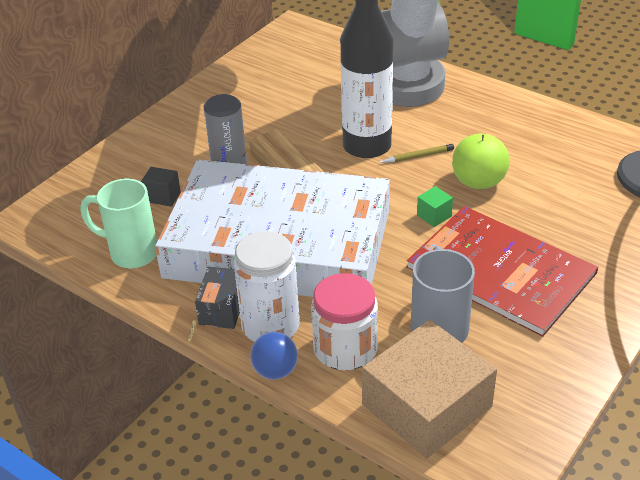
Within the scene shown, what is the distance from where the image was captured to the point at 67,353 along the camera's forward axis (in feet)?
5.86

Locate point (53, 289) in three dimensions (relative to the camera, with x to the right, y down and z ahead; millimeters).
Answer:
(-451, 84, 1689)

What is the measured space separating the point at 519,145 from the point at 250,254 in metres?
0.55

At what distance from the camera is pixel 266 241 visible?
1.19 meters

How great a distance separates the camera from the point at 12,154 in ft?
4.91

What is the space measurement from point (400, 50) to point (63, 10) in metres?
0.51

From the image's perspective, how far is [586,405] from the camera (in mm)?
1156

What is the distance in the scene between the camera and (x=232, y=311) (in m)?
1.24

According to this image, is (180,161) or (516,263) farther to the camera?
(180,161)

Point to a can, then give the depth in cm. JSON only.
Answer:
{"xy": [225, 129], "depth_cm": 140.3}

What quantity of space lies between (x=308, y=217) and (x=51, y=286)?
57.2cm

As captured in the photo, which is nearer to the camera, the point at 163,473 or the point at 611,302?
the point at 611,302

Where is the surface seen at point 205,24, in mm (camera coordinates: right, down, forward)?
(-202, -379, 1757)

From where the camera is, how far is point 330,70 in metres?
1.70

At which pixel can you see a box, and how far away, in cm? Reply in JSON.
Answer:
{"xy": [218, 299], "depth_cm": 124.1}

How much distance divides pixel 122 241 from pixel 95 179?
217mm

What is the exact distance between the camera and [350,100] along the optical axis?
4.789 feet

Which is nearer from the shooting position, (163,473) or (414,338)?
(414,338)

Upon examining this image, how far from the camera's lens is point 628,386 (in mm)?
2073
